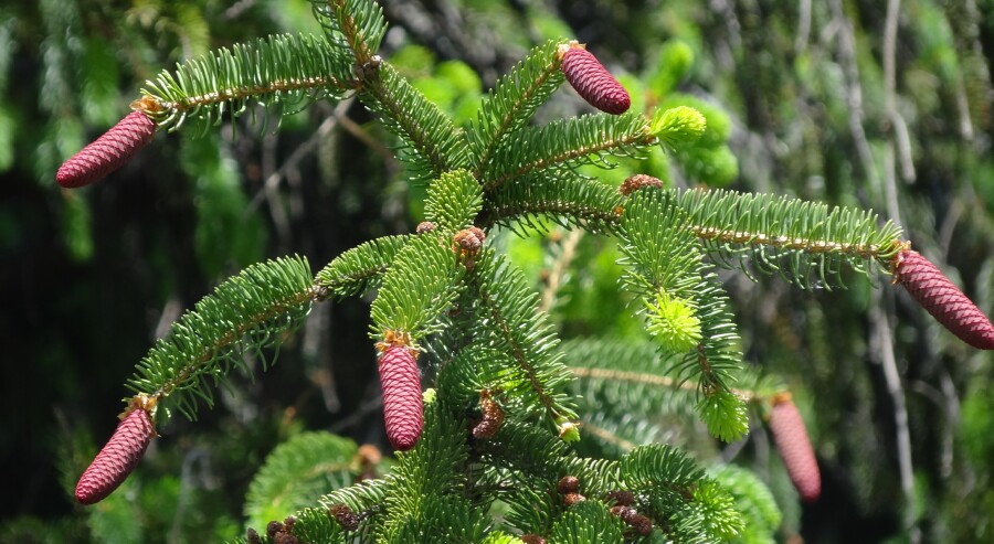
Say which is more distant from the camera: the purple-red cone at column 795, row 449 or the immature cone at column 401, row 396.
=> the purple-red cone
Say which is more distant from the camera: the spot at column 622, row 377 or the evergreen sprig at column 790, row 236.
=> the spot at column 622, row 377
Say which is more distant from the camera: the spot at column 545, row 343 or the spot at column 710, row 162.
=> the spot at column 710, row 162
In this picture, how far from the camera is the spot at column 507, row 98?
=> roughly 66.4 centimeters
How far would I have to move to get from the evergreen sprig at column 790, row 236 to the immature cone at column 401, row 396 in a straight line?
=> roughly 20.4 centimeters
